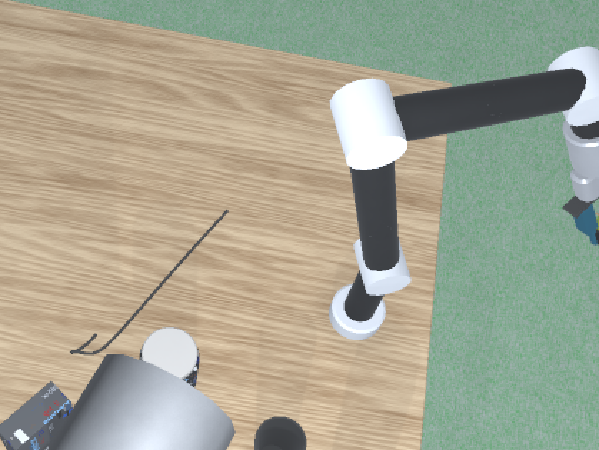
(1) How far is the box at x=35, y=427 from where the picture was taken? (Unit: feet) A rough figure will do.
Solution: The range from the camera to the box at x=35, y=427 is 4 ft.
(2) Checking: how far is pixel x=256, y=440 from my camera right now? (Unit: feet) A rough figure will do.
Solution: The camera's distance to pixel x=256, y=440 comes out to 4 ft.
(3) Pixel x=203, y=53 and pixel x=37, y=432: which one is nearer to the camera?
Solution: In the depth comparison of pixel x=203, y=53 and pixel x=37, y=432, the closer one is pixel x=37, y=432.
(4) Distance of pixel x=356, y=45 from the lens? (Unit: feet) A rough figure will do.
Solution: The depth of pixel x=356, y=45 is 10 ft.
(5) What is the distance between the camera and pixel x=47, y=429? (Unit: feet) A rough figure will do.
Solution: Measured from the camera, pixel x=47, y=429 is 4 ft away.
